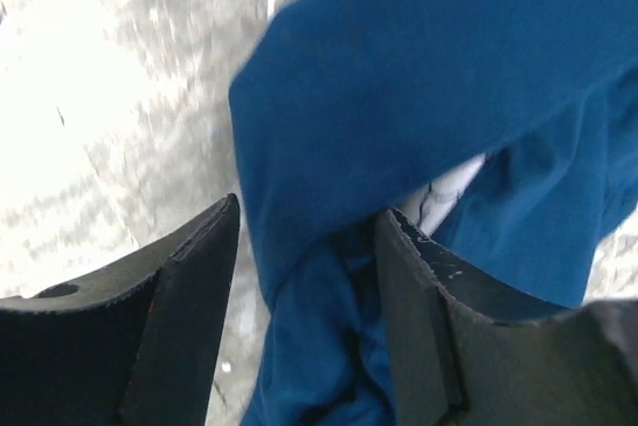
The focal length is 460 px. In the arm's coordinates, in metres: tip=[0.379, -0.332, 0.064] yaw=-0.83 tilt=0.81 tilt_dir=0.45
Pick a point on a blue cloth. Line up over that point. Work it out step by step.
Blue cloth: pixel (519, 27)
Going straight down, the gripper lands at: (306, 210)
Offset right in the image ≈ 0.054 m
Offset up in the image ≈ 0.056 m
Image right, in the arm's axes = (cos(yaw), sin(yaw)) = (cos(-0.83), sin(-0.83)) = (0.675, -0.738)
Image up, in the arm's axes = (-sin(yaw), cos(yaw)) = (0.738, 0.675)
Move = offset right * image right + offset up * image up = 0.054 * (0.675, -0.738) + 0.056 * (0.738, 0.675) = (0.078, -0.002) m
New position = tip + move = (0.379, -0.332) + (0.078, -0.002) = (0.457, -0.334) m
Distance to move = sqrt(0.078^2 + (-0.002)^2) = 0.078 m
Lined up before moving (within 0.02 m)? 0.078 >= 0.02, so no
